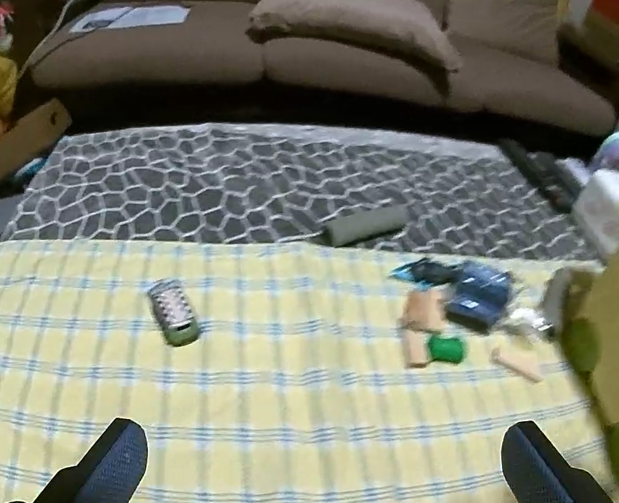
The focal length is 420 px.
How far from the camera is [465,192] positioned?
21.81 inches

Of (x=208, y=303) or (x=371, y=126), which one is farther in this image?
(x=371, y=126)

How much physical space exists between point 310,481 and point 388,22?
38.87 inches

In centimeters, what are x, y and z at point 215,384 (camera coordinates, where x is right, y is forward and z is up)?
(-7.0, 29.8, -9.7)

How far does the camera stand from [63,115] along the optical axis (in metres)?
0.928

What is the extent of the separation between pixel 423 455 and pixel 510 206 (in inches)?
15.81

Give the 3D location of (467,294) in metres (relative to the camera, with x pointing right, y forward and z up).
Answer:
(0.140, 0.359, -0.036)

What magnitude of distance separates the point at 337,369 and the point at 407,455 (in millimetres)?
87

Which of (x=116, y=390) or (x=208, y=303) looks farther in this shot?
(x=208, y=303)

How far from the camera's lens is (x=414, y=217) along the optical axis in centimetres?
49.1

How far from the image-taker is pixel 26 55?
838 mm

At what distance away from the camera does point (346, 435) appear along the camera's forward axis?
281 mm

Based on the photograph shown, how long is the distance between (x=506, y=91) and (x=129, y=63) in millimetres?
1030

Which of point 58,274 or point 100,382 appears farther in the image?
point 58,274

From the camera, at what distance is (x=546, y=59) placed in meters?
1.414

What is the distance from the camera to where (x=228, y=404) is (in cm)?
28.8

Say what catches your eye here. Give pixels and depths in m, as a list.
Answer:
- small green-edged case (174,312): 0.315 m
- counter (259,188): 0.480 m

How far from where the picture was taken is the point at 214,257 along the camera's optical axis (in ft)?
1.288
